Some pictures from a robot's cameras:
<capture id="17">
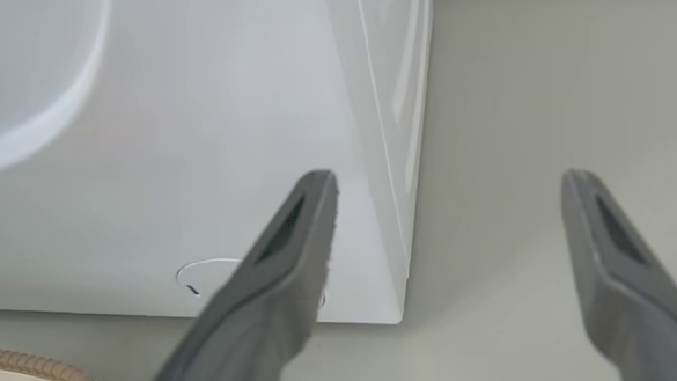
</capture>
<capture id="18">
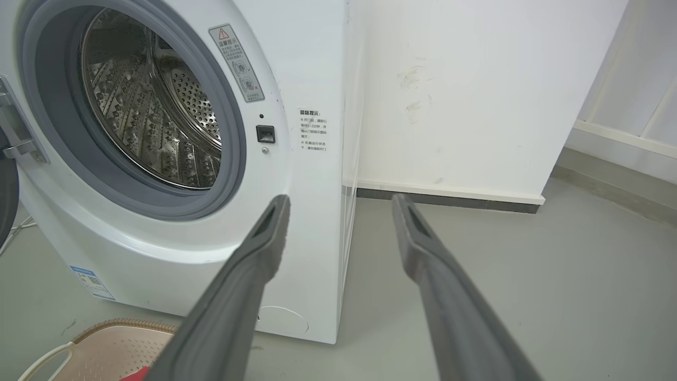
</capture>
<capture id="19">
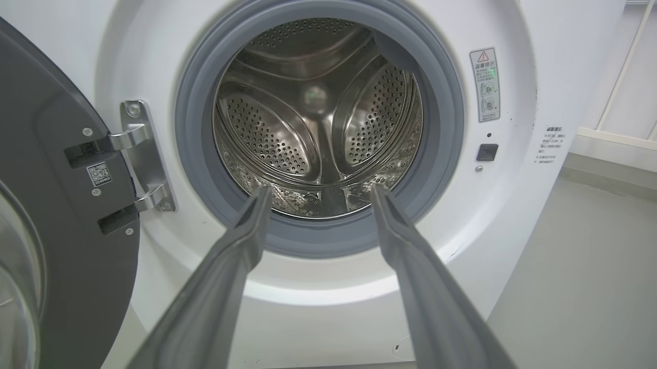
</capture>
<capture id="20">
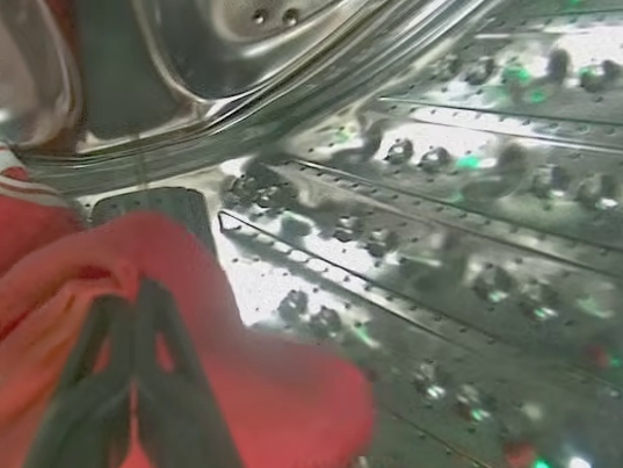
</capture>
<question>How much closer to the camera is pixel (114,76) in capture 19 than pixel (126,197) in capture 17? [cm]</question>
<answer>12.8</answer>
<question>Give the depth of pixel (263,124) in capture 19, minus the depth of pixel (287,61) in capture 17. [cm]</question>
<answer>41.6</answer>
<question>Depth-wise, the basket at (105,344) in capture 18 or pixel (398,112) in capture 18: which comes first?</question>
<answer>basket at (105,344) in capture 18</answer>
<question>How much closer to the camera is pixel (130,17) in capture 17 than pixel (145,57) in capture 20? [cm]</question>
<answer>3.9</answer>
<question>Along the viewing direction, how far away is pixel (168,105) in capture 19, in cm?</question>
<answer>27.1</answer>
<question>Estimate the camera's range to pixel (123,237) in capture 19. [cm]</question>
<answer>26.5</answer>
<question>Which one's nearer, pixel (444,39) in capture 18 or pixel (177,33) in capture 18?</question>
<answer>pixel (177,33) in capture 18</answer>
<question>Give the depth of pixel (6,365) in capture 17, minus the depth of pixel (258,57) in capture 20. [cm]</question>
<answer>8.0</answer>
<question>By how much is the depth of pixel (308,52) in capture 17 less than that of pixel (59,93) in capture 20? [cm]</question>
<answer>3.9</answer>
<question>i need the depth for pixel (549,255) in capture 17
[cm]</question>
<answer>53.1</answer>
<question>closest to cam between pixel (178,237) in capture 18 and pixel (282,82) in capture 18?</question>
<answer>pixel (282,82) in capture 18</answer>
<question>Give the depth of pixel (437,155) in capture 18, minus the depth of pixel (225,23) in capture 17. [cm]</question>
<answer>64.2</answer>
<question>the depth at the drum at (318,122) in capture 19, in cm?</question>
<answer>66.7</answer>
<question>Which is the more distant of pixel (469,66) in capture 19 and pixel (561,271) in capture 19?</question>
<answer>pixel (561,271) in capture 19</answer>
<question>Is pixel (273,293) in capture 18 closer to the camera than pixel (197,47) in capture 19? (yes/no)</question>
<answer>no</answer>
